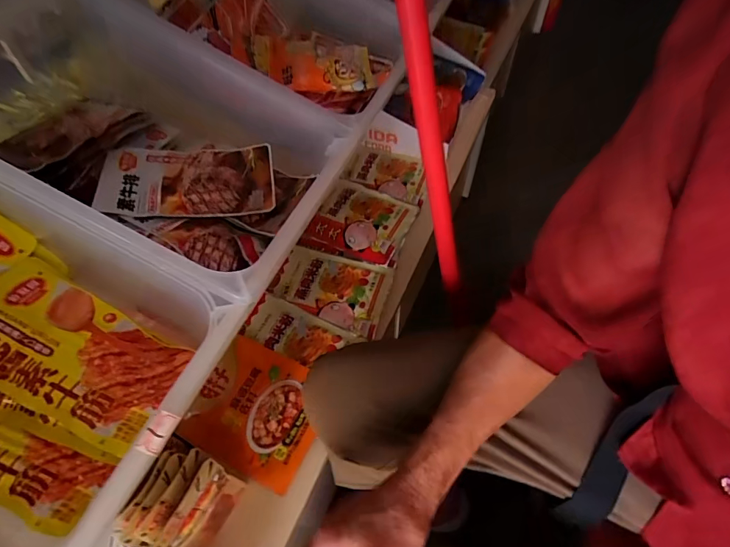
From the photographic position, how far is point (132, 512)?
36.5cm

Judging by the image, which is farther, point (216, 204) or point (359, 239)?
point (359, 239)

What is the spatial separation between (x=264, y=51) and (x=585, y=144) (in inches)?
59.06

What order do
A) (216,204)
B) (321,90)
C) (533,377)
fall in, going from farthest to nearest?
1. (321,90)
2. (216,204)
3. (533,377)

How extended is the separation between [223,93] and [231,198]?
118mm

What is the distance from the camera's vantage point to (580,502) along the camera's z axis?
0.367 m

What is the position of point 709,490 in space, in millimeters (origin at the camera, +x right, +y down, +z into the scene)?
(253, 159, 307)

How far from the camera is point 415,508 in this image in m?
0.294

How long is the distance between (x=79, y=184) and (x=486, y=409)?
41.3cm

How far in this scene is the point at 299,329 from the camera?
59.9 centimetres

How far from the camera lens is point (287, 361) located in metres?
0.569

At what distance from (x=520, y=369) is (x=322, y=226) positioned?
43.8 centimetres

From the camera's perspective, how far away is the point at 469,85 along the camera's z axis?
900mm

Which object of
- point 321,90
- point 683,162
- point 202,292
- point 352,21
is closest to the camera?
point 683,162

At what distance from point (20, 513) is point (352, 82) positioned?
46.1 centimetres

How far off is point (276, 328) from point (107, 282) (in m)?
0.261

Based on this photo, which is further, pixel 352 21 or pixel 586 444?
pixel 352 21

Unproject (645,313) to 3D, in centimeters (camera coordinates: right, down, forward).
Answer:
(22.1, 3.2, 33.0)

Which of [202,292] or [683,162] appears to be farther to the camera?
[202,292]

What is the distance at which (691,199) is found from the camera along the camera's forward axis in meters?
0.204

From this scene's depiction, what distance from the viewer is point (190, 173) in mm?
398

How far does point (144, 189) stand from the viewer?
381 mm

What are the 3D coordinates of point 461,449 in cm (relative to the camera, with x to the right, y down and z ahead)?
(7.4, 13.5, 32.1)
